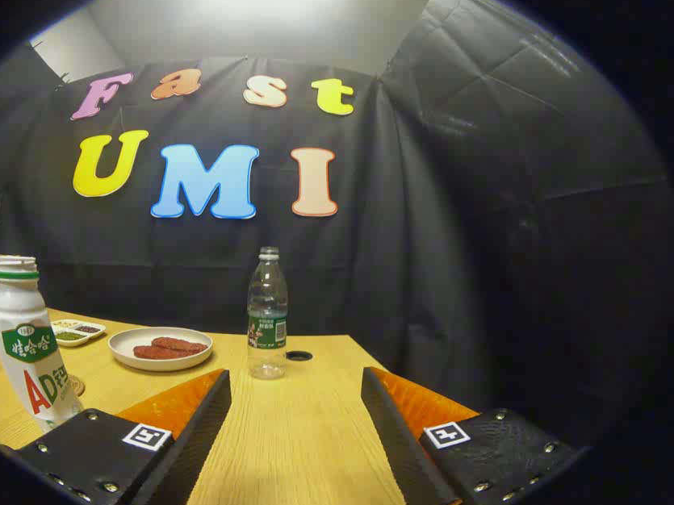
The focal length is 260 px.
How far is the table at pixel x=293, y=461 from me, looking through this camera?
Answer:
6.2 in.
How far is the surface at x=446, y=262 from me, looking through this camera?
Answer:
29.9 in.
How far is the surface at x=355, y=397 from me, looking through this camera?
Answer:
11.3 in.
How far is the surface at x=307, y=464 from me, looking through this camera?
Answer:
6.1 in.
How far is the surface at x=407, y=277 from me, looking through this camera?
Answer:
33.0 in.
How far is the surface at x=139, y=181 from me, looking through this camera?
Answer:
25.0 in.
